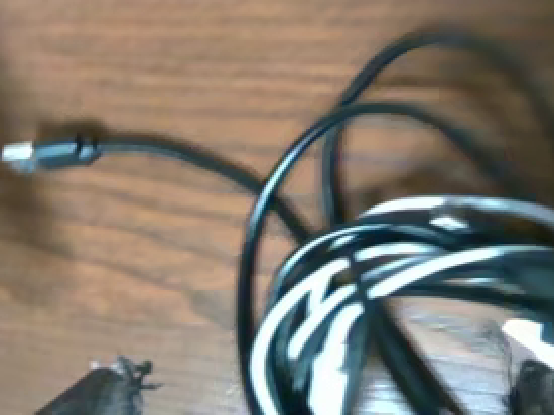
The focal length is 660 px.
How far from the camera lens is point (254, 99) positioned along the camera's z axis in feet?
0.74

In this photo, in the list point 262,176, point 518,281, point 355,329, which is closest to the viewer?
point 518,281

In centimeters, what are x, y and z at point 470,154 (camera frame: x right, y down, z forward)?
(5.9, -1.6, 19.7)

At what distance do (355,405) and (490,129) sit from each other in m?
0.10

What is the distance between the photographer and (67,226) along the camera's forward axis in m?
0.25

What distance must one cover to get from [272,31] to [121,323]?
0.12 metres

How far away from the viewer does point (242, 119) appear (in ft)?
0.74

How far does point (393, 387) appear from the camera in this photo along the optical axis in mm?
203

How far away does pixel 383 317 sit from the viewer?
20.2 cm

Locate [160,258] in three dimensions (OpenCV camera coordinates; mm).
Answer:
(-41, 18, 237)

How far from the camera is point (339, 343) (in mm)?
197

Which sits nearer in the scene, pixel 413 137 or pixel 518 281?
pixel 518 281

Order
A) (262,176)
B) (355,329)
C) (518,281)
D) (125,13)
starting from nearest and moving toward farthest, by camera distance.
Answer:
(518,281) < (355,329) < (262,176) < (125,13)

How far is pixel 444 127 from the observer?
7.88 inches

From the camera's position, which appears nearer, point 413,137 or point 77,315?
point 413,137

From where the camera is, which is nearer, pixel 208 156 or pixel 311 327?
pixel 311 327

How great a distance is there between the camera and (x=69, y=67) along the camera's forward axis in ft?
0.83

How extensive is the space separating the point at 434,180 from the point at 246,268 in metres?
0.07

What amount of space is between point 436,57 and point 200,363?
0.425 ft

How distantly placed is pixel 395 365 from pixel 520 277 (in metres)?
0.05

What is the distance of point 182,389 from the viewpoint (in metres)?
0.23

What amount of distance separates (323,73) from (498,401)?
0.12m

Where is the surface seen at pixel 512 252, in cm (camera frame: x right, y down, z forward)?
(6.3, 1.2, 17.2)
